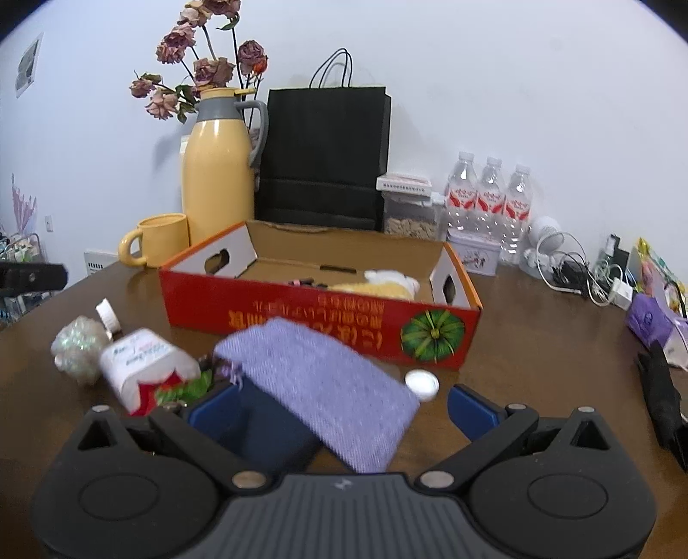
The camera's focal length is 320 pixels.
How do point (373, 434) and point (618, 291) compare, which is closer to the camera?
Closer: point (373, 434)
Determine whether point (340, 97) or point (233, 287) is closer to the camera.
Going with point (233, 287).
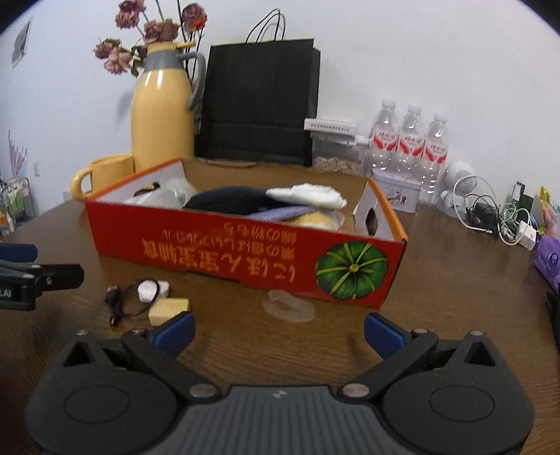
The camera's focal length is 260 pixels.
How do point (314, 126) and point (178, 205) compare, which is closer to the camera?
Closer: point (178, 205)
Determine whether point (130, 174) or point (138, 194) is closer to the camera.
Going with point (138, 194).
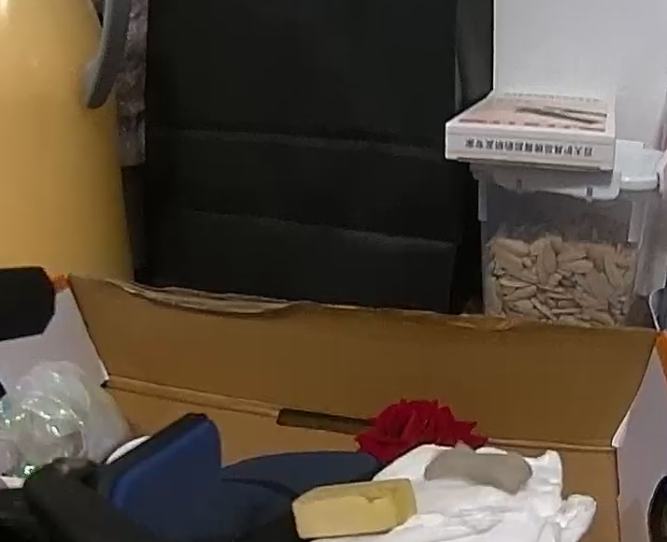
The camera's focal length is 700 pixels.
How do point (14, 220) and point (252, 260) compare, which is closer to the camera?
Closer: point (14, 220)
